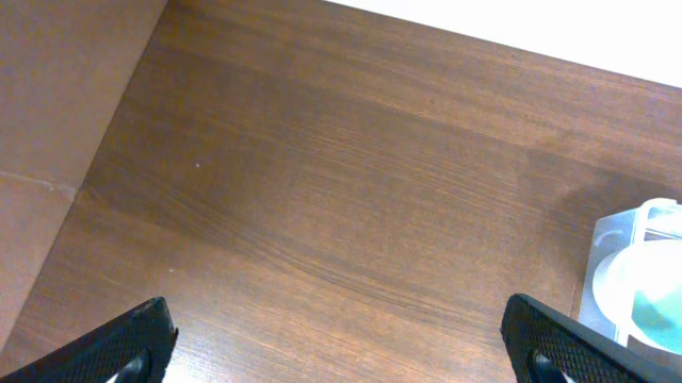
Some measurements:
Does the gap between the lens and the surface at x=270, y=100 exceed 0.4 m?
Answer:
yes
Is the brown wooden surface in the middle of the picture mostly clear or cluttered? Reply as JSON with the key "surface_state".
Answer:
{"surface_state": "mostly clear"}
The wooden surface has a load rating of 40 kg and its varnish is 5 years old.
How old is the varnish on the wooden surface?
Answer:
5 years
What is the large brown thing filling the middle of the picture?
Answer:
A wooden surface
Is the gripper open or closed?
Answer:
The gripper is open.
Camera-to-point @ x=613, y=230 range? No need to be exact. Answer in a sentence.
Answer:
It's roughly 0.40 m from the lens.
